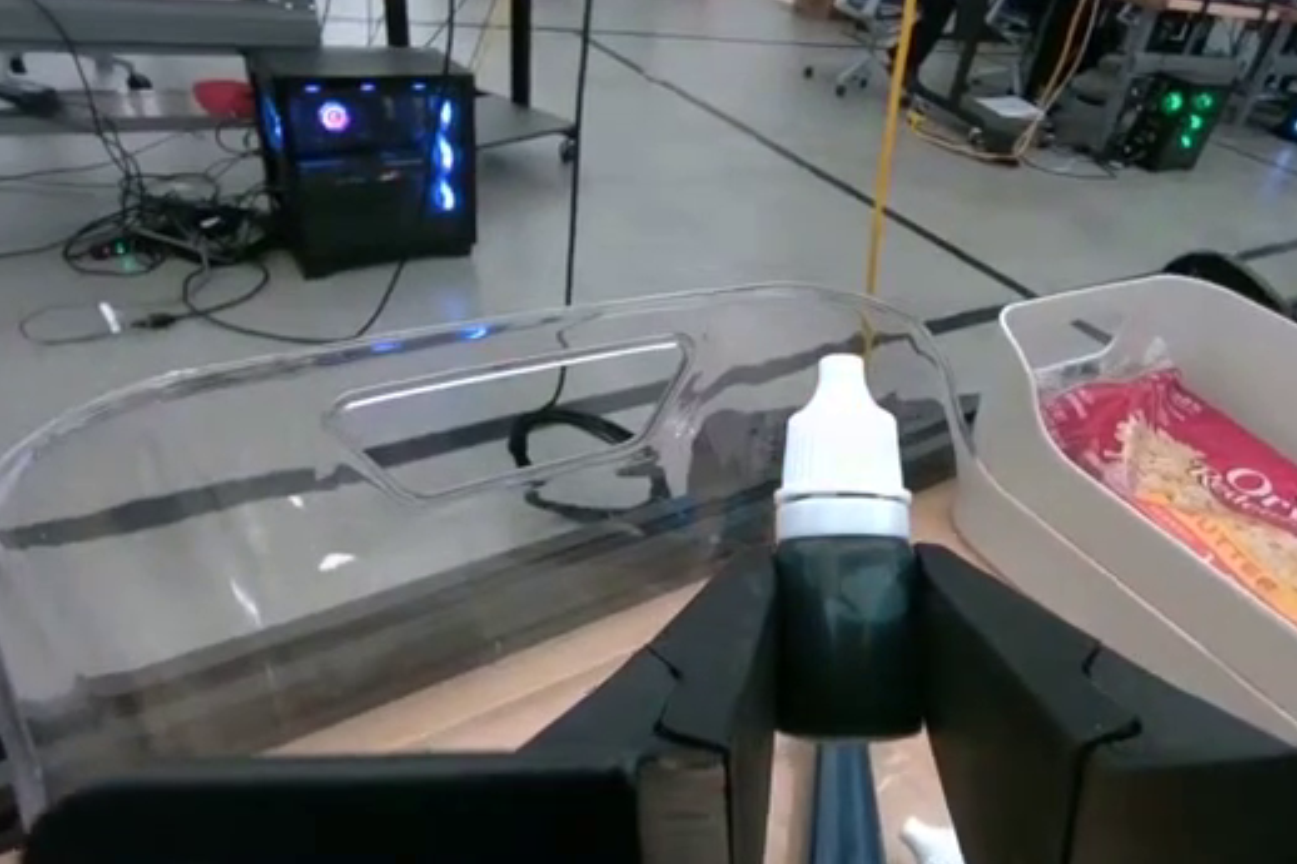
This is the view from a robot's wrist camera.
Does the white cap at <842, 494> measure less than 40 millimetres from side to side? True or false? True.
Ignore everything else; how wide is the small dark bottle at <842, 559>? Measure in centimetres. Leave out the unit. 1.6
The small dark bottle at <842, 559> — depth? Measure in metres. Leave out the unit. 0.095
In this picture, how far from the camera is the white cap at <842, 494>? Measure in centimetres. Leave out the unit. 9.9
